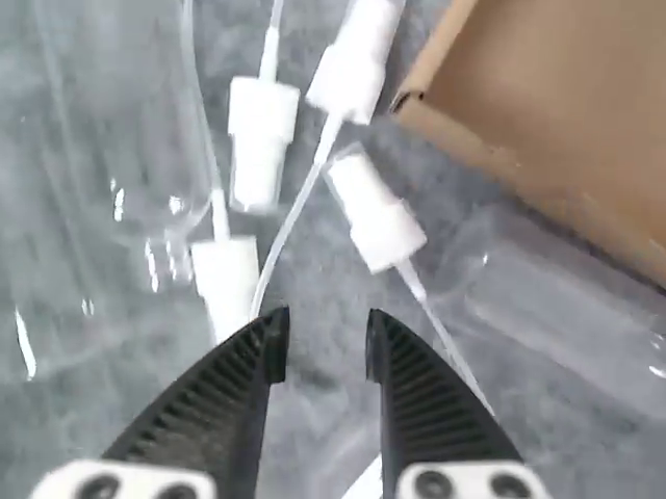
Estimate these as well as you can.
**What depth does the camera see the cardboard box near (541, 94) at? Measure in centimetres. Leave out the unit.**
19.5

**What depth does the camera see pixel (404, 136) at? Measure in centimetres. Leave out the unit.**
17.8

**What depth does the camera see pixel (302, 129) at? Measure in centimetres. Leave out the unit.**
17.9

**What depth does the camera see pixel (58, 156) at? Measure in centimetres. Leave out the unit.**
17.9

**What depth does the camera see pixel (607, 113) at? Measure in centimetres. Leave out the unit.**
19.6

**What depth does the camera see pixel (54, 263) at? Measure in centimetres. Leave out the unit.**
18.3

